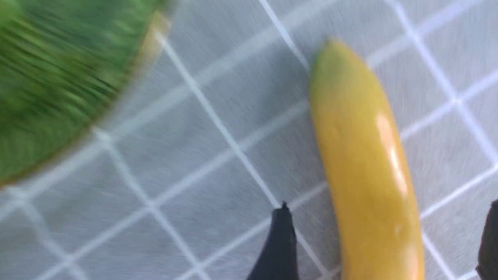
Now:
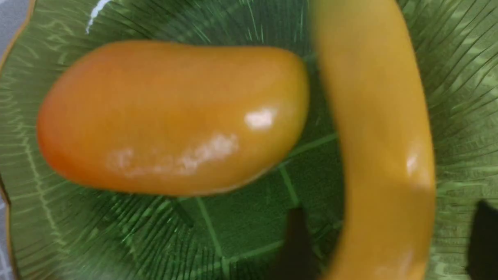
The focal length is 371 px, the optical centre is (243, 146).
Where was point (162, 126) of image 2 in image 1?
out of view
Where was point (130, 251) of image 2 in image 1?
out of view
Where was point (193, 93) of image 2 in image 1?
out of view
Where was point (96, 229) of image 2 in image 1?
out of view
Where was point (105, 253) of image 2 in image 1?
out of view
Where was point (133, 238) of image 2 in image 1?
out of view
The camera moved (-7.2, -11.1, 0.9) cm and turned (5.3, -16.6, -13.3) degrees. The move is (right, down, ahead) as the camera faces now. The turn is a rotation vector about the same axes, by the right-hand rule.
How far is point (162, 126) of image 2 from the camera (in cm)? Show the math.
In image 1: out of view, so can't triangulate
Depth ≈ 14.7 cm
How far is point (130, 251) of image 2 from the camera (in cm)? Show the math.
In image 1: out of view, so can't triangulate
Depth ≈ 21.6 cm
